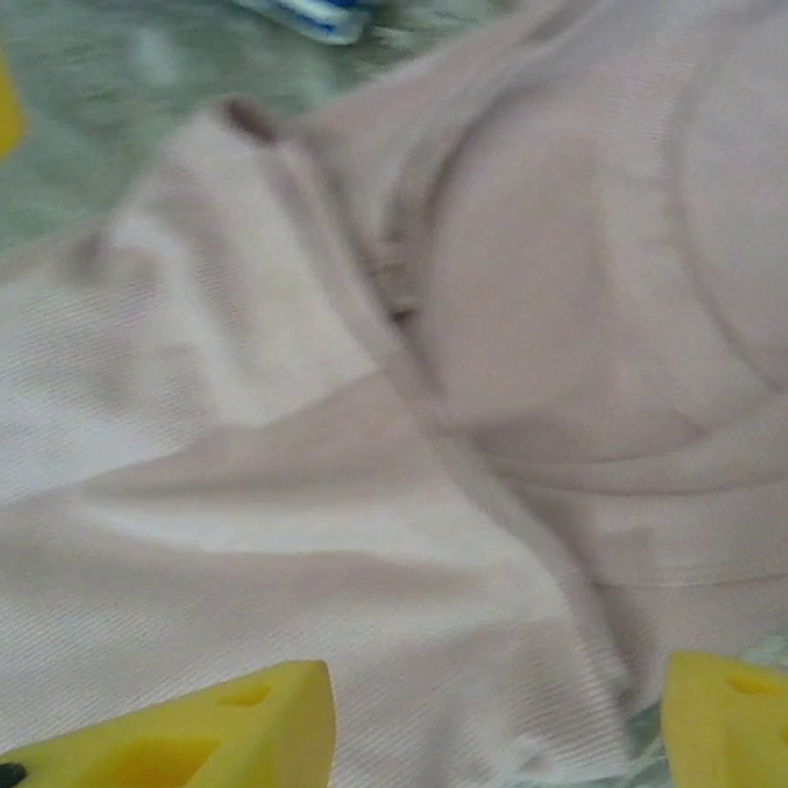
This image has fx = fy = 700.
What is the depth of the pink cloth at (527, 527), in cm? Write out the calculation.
Actual size: about 23.6 cm
Endpoints: (383, 81), (607, 772)
Size in pixels = sqrt((607 - 383)^2 + (772 - 81)^2) = 726 px
Distance = focal length * actual size / size in pixels = 700 * 23.6 / 726 = 22.8 cm
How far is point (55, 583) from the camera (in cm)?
21.7
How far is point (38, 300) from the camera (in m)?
0.244
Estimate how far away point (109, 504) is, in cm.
22.1
